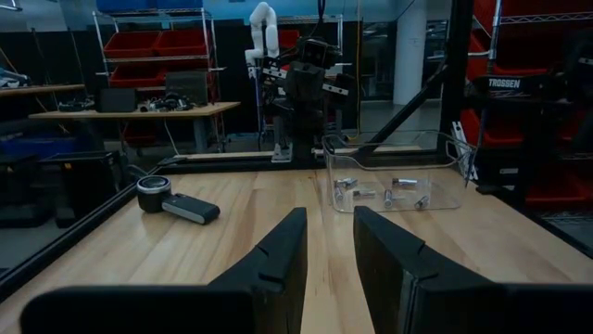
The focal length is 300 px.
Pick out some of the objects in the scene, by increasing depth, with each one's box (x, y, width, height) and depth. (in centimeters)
- wooden desk: [0, 170, 593, 164]; 43.8 cm
- silver metal cylinder: [414, 196, 15, 14]; 53.2 cm
- black handheld device: [136, 175, 84, 50]; 53.7 cm
- silver metal cylinder: [384, 189, 10, 20]; 56.9 cm
- silver metal cylinder: [392, 178, 26, 11]; 62.0 cm
- clear plastic bin: [322, 131, 153, 81]; 71.9 cm
- metal wire shelf: [500, 12, 93, 13]; 132.2 cm
- red plastic bin: [466, 30, 95, 51]; 144.9 cm
- red plastic bin: [461, 109, 121, 39]; 151.8 cm
- red plastic bin: [525, 166, 64, 44]; 164.3 cm
- wooden desk: [29, 102, 211, 51]; 245.8 cm
- red plastic bin: [155, 30, 52, 27]; 343.3 cm
- red plastic bin: [104, 32, 56, 26]; 343.9 cm
- red plastic bin: [109, 65, 55, 23]; 346.0 cm

